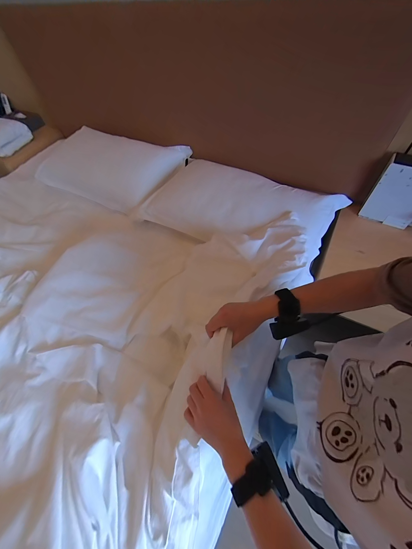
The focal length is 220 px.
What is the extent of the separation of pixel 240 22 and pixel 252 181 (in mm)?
418

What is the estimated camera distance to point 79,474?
0.438m

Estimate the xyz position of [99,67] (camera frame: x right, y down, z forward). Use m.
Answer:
(-0.527, -1.018, 1.099)

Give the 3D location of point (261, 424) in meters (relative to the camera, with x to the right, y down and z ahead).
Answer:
(0.267, 0.718, 1.065)

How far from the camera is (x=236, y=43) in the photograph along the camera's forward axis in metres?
0.641

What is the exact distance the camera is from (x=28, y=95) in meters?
1.450

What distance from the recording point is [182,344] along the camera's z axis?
2.151 ft

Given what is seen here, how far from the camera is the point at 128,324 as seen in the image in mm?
689

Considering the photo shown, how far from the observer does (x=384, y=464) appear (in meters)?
0.213

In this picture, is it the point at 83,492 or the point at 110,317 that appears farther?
the point at 110,317

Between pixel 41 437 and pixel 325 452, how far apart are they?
610 millimetres

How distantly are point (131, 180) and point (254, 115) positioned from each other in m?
0.726

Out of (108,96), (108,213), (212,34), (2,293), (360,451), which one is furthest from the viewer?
(108,96)

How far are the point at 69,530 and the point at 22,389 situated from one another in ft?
1.121

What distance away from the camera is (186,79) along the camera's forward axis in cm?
94.9

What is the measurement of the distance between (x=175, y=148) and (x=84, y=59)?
23.10 inches

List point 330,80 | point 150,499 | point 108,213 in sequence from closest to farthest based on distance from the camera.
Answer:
point 150,499
point 330,80
point 108,213

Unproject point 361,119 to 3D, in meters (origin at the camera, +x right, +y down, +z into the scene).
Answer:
(0.494, -0.491, 0.707)

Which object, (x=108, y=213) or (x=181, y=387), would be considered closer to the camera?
(x=181, y=387)

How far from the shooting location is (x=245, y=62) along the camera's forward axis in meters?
0.711

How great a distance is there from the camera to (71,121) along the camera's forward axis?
1.490 meters

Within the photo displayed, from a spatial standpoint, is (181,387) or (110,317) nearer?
(181,387)

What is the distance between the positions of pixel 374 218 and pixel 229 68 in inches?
30.69
